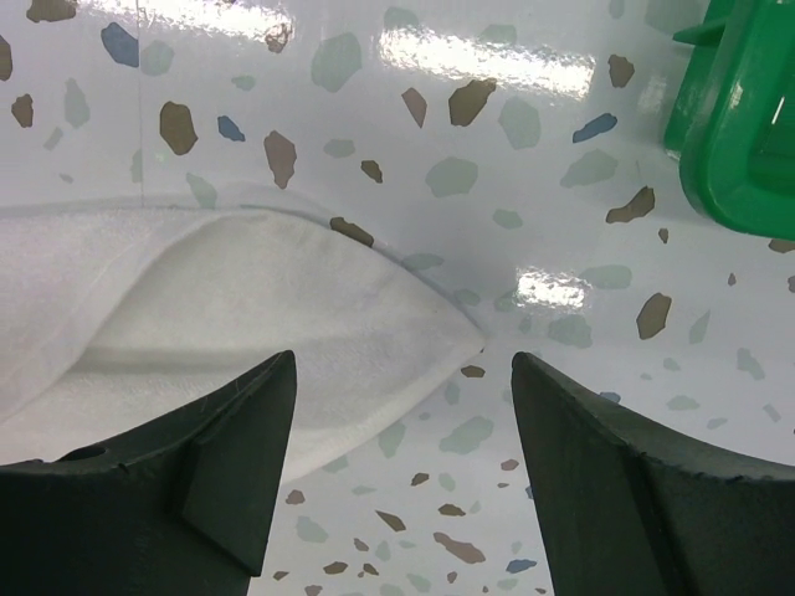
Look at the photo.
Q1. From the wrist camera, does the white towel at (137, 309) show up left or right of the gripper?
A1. For the white towel at (137, 309), it's left.

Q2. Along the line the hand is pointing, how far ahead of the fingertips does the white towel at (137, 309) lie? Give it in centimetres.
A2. I'd say 5.3 centimetres.

